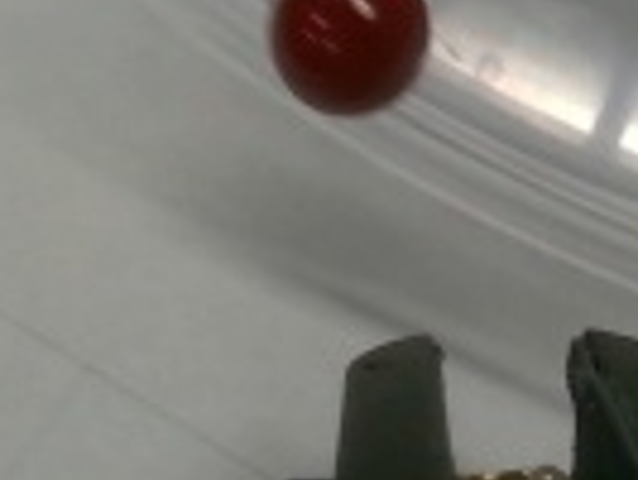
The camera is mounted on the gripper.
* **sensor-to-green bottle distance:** not visible
